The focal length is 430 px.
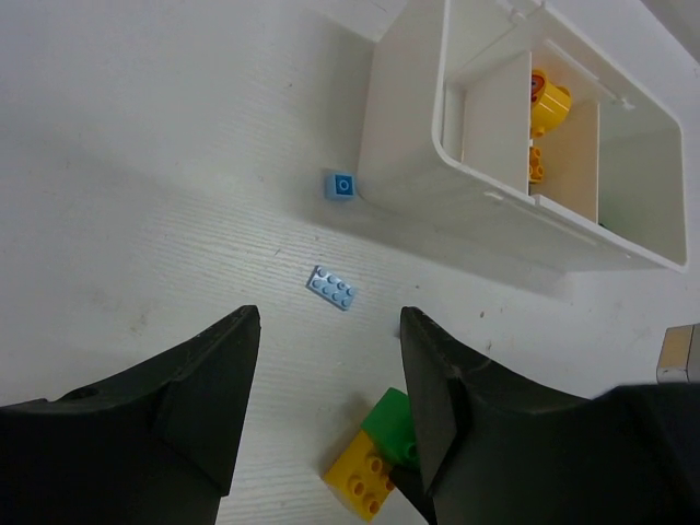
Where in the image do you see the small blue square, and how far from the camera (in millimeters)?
(341, 184), 276 millimeters

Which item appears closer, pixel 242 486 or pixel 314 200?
pixel 242 486

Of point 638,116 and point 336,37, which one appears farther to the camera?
point 638,116

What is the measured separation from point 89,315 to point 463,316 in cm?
24.9

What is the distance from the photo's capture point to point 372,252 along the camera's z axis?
0.963ft

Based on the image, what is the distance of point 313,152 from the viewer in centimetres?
27.7

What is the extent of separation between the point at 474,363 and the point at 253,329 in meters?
0.075

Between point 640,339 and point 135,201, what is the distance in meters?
0.520

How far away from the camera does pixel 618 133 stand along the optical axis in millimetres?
387

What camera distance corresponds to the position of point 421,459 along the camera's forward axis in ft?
0.369

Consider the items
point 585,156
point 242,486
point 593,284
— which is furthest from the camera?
point 593,284

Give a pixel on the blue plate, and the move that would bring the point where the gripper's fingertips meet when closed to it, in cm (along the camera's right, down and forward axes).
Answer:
(330, 287), offset (-0.8, -0.5, 12.1)

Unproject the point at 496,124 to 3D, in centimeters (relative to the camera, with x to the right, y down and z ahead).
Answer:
(10.7, -10.8, 31.8)

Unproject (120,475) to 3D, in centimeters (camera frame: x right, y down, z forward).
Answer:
(-3.3, 2.9, 6.0)

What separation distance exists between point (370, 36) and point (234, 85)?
0.397 ft

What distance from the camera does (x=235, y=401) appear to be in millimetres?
116

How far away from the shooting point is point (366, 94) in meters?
0.306

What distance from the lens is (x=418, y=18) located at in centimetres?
25.4

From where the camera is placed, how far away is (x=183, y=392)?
8.0cm
